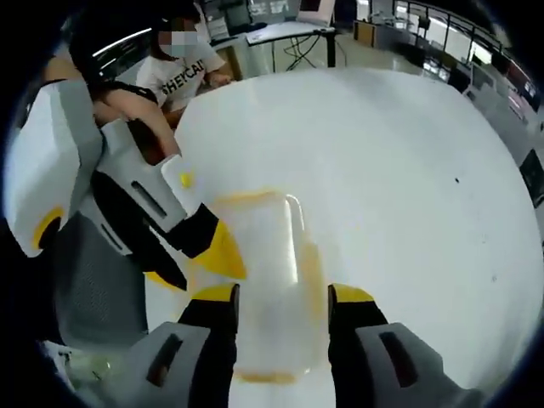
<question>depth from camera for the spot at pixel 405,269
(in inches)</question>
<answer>Approximately 7.1 inches.</answer>
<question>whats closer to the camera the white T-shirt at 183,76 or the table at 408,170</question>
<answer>That would be the table.</answer>
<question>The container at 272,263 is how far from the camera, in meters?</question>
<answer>The depth is 0.213 meters.</answer>
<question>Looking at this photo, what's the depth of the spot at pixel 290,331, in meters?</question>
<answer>It's about 0.172 meters away.</answer>
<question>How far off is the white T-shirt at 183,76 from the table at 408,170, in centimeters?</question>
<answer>~84.6 centimeters</answer>
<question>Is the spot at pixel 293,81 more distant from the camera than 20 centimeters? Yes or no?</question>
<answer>Yes.</answer>
